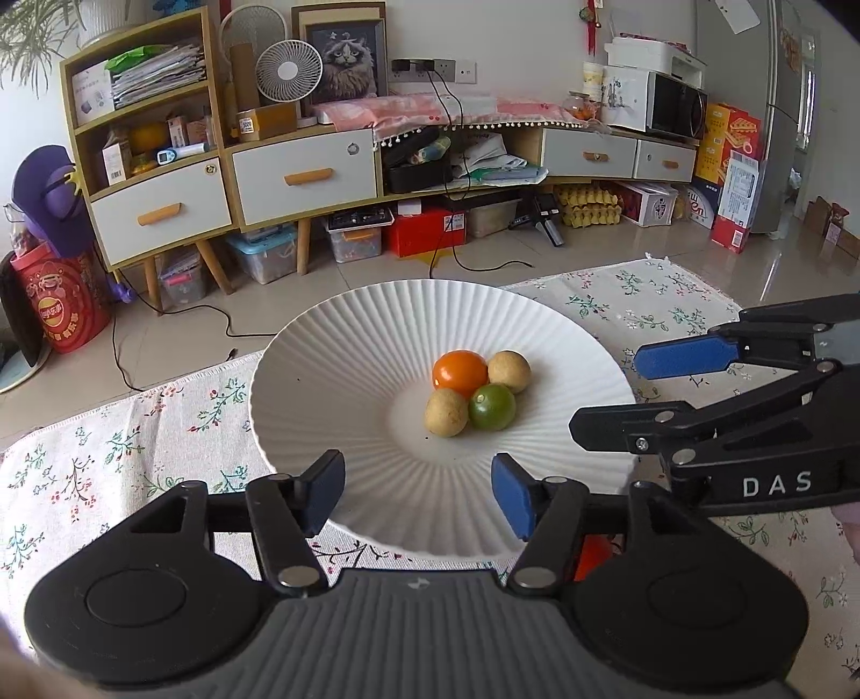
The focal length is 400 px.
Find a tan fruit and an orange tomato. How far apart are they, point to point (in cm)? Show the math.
Tan fruit: at (509, 370), depth ~ 22.5 cm
Orange tomato: at (461, 370), depth ~ 22.9 cm
Gap across the image ~ 2.7 cm
Depth gap = 22.9 - 22.5 = 0.4 cm
Distance = sqrt(gap across the image**2 + depth gap**2) = sqrt(2.7**2 + 0.4**2) = 2.7 cm
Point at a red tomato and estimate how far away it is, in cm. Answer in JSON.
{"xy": [595, 547], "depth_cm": 14.6}
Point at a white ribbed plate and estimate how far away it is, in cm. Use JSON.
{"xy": [342, 379], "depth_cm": 23.3}
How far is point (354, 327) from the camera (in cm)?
25.8
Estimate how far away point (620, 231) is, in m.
1.331
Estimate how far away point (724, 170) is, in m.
1.240
